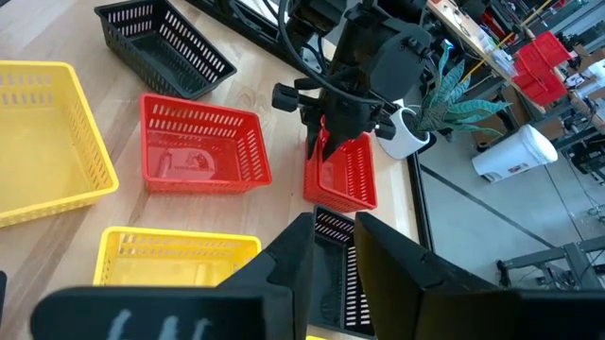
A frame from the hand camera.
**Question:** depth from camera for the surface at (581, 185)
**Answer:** The surface at (581, 185) appears at a camera distance of 490.3 centimetres.

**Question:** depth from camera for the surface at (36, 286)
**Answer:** The surface at (36, 286) appears at a camera distance of 26.0 centimetres.

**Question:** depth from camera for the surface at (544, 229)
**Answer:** The surface at (544, 229) appears at a camera distance of 326.3 centimetres.

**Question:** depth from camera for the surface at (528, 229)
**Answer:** The surface at (528, 229) appears at a camera distance of 306.7 centimetres.

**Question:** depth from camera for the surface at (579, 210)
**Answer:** The surface at (579, 210) appears at a camera distance of 422.2 centimetres.

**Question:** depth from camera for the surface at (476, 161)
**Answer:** The surface at (476, 161) appears at a camera distance of 309.2 centimetres.

